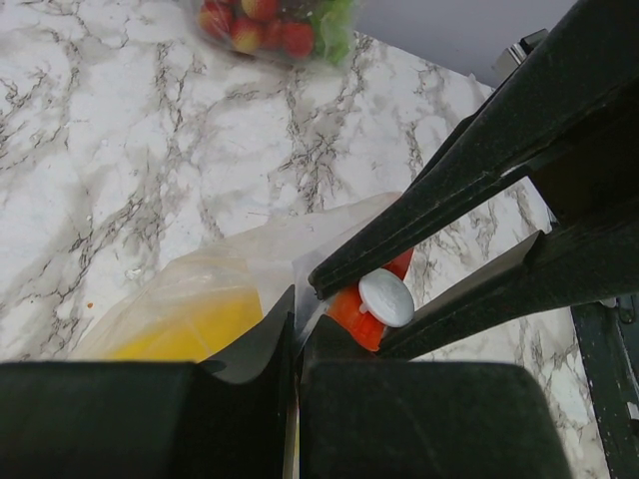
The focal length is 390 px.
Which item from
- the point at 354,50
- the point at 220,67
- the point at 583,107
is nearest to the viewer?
the point at 583,107

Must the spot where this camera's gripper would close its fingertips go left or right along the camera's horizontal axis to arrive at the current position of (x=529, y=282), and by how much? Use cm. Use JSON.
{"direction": "right", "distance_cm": 4.7}

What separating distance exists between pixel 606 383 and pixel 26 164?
595 mm

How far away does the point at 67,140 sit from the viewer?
0.339m

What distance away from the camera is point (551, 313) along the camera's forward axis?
0.438 metres

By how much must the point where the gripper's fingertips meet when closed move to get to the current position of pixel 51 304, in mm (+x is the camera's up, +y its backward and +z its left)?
(-24, -128, 187)

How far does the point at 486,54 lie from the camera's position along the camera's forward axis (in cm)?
62.3

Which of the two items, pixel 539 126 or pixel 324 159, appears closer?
pixel 539 126

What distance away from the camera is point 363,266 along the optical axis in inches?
3.63

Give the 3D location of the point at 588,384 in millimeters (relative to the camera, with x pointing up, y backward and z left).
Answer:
(-148, -408, -280)

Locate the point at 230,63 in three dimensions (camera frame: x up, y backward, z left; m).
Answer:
(0.210, -0.450, 0.108)

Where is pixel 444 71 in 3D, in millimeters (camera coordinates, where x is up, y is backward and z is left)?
(267, -598, -187)

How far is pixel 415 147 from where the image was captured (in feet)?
1.612

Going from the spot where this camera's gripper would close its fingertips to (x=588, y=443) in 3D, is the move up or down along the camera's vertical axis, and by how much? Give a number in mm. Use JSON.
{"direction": "down", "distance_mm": 174}

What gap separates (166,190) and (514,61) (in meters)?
0.305

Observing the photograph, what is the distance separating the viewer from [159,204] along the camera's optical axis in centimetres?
34.0

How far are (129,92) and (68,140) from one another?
0.264ft

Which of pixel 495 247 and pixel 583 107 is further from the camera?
pixel 495 247

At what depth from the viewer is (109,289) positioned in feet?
0.967

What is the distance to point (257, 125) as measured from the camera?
1.378 ft

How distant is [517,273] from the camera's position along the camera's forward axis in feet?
0.250

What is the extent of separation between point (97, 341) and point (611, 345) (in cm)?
52.0

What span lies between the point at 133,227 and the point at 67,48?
213mm

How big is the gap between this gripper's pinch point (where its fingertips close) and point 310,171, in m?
0.283

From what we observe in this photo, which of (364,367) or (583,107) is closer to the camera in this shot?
(364,367)

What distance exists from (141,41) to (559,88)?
0.469 metres

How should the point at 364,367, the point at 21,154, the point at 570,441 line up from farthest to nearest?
the point at 570,441 > the point at 21,154 > the point at 364,367
